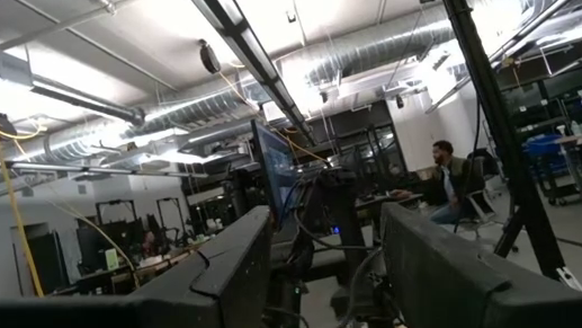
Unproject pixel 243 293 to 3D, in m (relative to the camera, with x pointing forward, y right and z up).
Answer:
(0.073, -0.009, -0.026)

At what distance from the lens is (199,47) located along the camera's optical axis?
3.28 m

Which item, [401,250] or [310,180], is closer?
[401,250]

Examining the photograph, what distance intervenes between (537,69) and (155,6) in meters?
4.70

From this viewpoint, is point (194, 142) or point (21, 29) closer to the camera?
point (21, 29)

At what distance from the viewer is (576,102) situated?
455.2 centimetres

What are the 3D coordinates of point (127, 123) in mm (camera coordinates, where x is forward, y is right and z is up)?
(3909, -1765, 439)

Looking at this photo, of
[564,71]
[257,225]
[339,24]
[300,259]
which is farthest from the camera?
[564,71]

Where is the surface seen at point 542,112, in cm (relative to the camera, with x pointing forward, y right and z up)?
(458.9, 319.6, 66.0)

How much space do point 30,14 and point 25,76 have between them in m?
0.44

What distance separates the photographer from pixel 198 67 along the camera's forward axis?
3587mm

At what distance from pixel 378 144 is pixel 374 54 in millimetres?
1355

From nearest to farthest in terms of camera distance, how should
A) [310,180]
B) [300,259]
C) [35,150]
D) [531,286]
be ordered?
[531,286]
[300,259]
[310,180]
[35,150]

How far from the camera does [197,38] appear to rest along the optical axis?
10.303ft

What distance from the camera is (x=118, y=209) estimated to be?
4.68 meters

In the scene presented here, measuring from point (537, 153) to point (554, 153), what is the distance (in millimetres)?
209

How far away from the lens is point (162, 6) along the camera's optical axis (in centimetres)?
265.4

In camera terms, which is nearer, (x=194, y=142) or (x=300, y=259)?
(x=300, y=259)

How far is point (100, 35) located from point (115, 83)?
0.78 m

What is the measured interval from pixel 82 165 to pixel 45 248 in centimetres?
99.7

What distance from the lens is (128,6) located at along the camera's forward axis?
257.1 cm

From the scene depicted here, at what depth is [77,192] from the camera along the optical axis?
4.63m

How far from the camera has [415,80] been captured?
4659 millimetres
